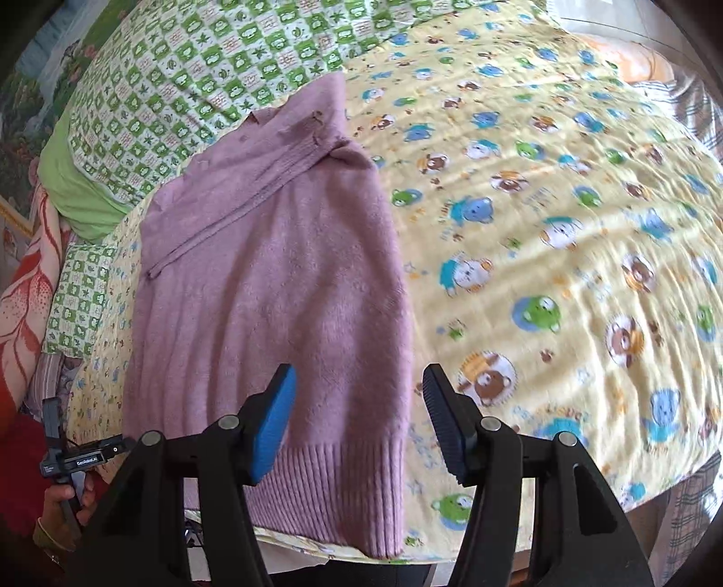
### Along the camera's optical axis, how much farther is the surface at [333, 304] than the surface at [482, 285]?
By about 35 mm.

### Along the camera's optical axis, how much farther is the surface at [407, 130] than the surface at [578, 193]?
By about 115 mm.

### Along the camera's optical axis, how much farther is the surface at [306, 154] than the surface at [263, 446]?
By about 233 mm.

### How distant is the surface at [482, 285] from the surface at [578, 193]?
Somewhere around 118 mm.

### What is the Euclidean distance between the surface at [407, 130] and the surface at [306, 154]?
Roughly 125 mm in a straight line.

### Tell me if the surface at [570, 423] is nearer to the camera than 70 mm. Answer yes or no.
no

